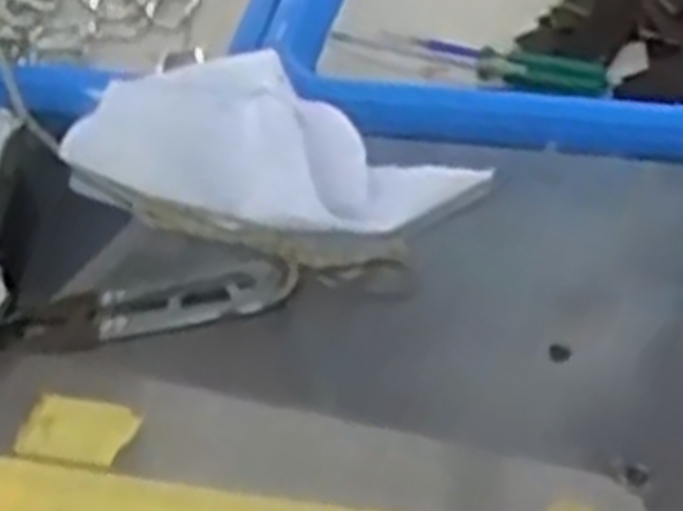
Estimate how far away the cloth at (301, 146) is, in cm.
54.7
